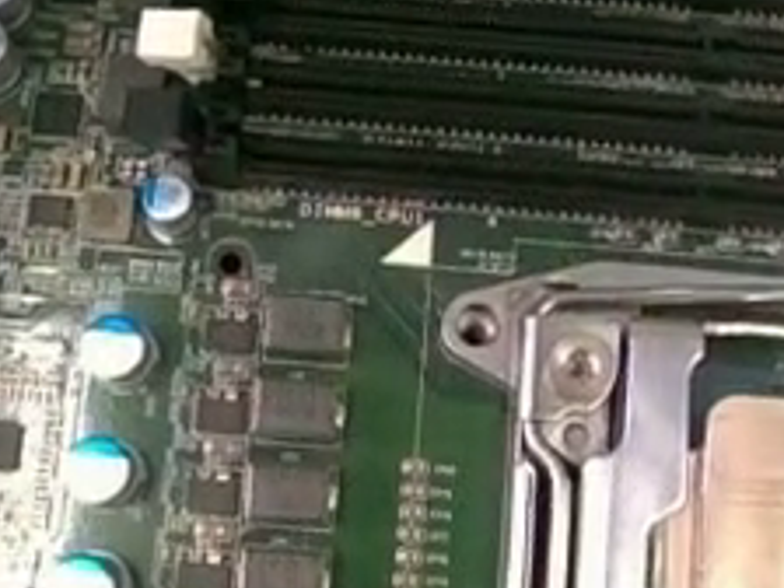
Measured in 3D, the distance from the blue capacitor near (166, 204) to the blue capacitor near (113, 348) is 0.019 meters.
